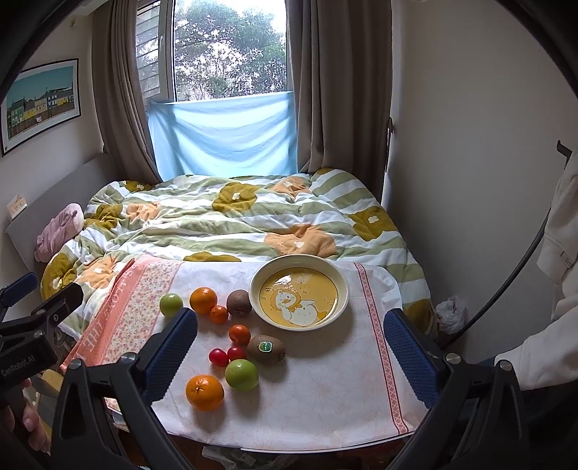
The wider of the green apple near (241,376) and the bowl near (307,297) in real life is the bowl.
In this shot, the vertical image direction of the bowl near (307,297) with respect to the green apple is up.
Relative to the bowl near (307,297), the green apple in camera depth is closer.
